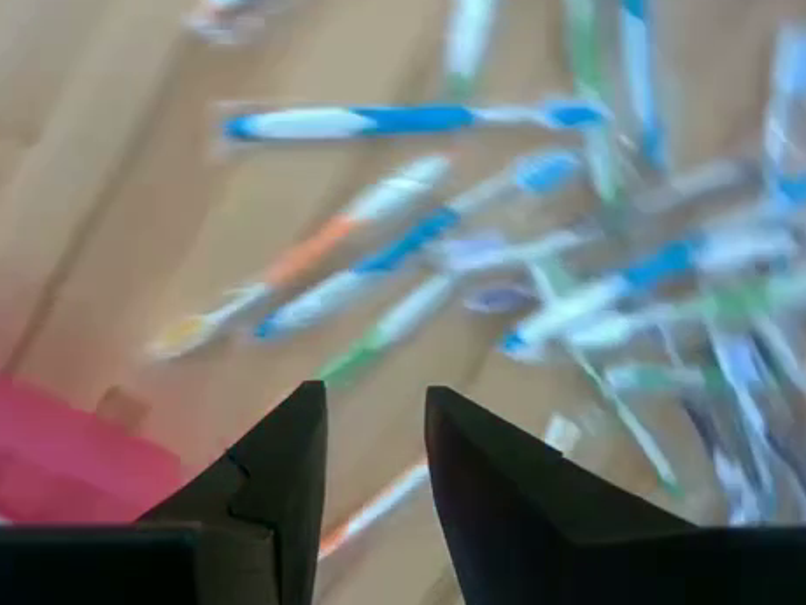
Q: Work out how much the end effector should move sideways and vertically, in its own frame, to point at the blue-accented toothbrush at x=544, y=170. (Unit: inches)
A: right by 4.0 inches, up by 0.9 inches
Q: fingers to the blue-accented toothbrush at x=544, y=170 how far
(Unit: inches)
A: 8.9 inches
